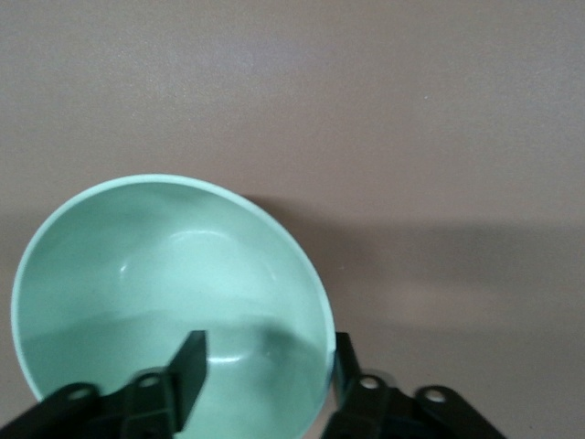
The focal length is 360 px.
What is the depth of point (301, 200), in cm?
18.3
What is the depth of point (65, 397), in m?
0.103
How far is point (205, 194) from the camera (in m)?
0.145
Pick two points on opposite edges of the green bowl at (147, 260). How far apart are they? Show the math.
Actual span ≈ 13.1 cm
Opposite edges: (20, 262), (333, 348)
Span in the image = √((333 − 20)² + (348 − 262)²) = 325 px
